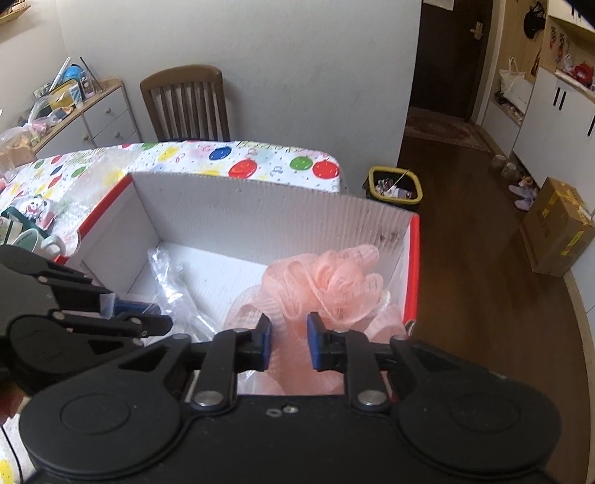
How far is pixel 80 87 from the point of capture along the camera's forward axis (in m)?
0.776

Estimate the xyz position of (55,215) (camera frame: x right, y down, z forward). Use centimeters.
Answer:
(-43.9, -7.2, 37.2)

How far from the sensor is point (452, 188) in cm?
154.0

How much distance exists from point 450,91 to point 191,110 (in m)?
2.401

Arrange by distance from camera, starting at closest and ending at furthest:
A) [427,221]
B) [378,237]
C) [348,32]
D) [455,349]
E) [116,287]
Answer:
[378,237]
[116,287]
[348,32]
[455,349]
[427,221]

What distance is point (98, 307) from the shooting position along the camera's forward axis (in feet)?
0.510

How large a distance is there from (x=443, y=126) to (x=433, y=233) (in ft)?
4.812

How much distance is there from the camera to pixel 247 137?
118.1 cm

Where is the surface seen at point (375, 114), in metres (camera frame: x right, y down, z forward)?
(0.346, -0.571, 1.002)

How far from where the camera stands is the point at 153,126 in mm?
1112

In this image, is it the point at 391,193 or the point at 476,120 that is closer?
the point at 391,193

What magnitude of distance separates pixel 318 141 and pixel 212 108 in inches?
18.99

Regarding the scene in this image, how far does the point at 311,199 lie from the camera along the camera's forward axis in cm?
21.1

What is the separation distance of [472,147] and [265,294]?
98.79 inches

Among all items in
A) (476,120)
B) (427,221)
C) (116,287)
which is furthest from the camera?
(476,120)

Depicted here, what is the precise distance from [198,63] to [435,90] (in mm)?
2247

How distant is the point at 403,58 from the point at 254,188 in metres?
0.991

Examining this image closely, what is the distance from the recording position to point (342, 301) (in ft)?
0.485

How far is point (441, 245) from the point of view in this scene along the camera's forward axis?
1260 mm

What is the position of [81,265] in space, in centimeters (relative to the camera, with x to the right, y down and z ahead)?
(-19.6, 1.1, 20.4)

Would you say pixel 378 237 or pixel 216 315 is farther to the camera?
pixel 216 315

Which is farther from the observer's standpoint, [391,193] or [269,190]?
[391,193]

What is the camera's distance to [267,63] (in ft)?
2.938
